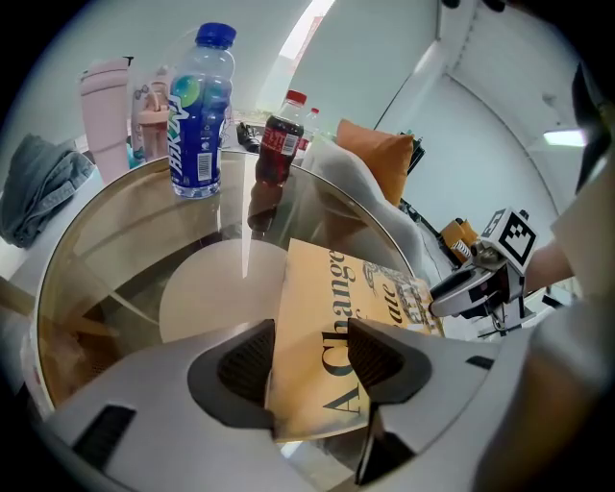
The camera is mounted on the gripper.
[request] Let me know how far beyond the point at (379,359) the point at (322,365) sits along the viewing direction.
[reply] 0.9 inches.
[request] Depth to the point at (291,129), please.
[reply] 6.6 inches.
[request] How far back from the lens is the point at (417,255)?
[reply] 13.0 inches.
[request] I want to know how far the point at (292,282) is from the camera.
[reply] 4.2 inches.
